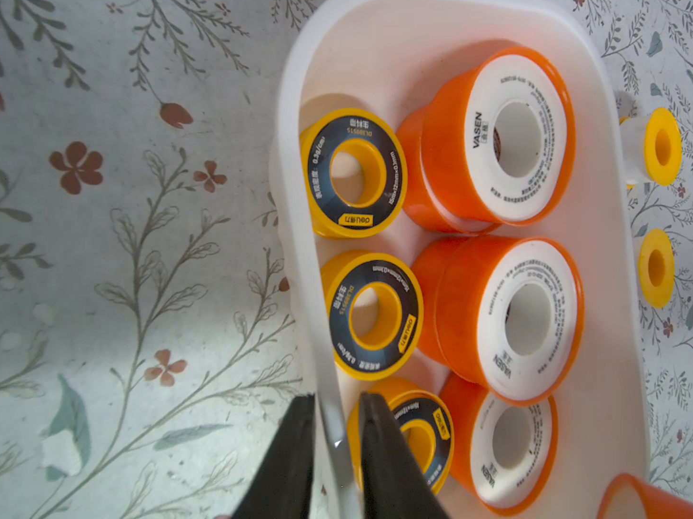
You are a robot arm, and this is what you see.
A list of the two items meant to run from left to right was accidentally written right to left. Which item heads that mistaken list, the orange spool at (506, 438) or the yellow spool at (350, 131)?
the orange spool
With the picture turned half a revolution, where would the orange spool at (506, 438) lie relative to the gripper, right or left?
left
